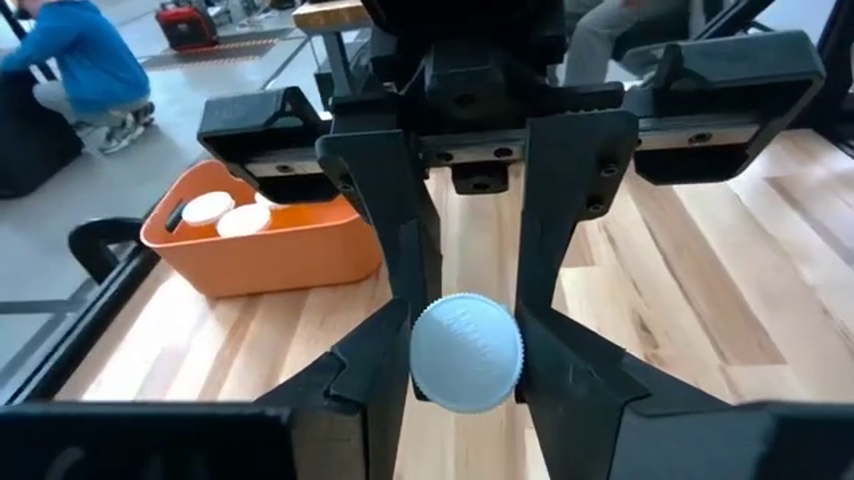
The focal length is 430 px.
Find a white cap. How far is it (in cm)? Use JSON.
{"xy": [467, 354], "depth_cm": 9.3}
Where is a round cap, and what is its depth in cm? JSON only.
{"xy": [206, 208], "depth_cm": 38.9}
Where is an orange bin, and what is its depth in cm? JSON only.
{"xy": [315, 251], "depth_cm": 35.1}
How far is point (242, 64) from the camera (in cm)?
374.9
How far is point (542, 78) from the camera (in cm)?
13.6
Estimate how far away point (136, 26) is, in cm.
483.3
